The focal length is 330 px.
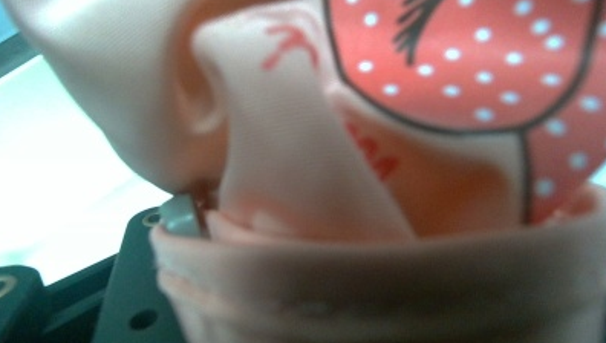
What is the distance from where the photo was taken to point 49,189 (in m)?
0.34

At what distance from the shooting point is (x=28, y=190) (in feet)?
1.12

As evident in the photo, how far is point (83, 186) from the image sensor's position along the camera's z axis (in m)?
0.34

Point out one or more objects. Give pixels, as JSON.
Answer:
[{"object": "glove", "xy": [383, 176]}]

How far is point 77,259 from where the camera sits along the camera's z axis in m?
0.30

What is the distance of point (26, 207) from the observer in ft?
1.10

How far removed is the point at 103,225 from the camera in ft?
1.03

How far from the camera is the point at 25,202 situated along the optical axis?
0.34 meters
